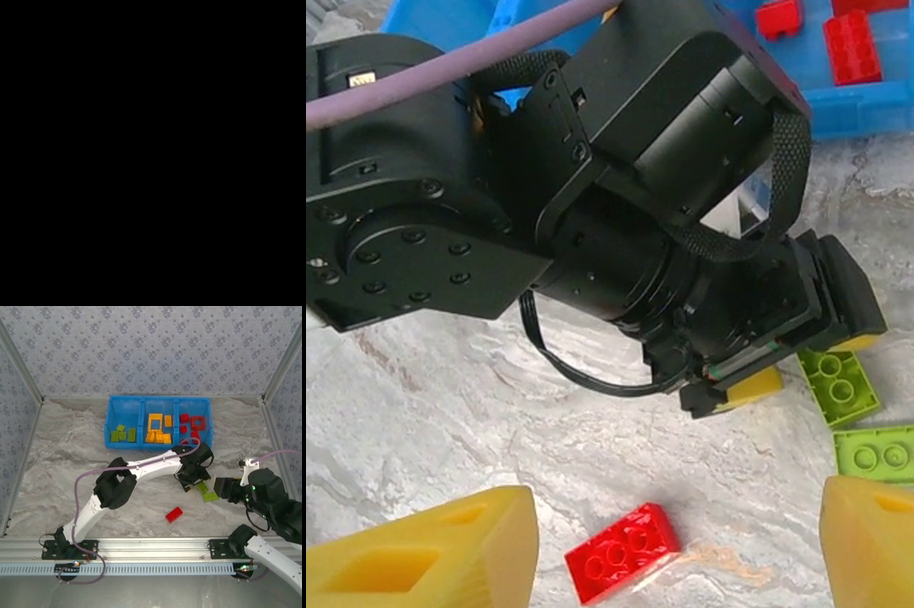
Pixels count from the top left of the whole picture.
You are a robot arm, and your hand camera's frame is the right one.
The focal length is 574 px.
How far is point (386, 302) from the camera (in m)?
0.168
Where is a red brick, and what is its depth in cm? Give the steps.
Position in the image: (623, 549)
Edge pixels: (573, 584), (671, 522)
Span in the image = sqrt((671 - 573)^2 + (584 - 522)^2) = 116 px
Real span: about 6.9 cm
Depth = focal length * real span / span in the image = 574 * 6.9 / 116 = 34.1 cm
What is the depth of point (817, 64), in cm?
43.9
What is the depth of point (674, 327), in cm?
24.4
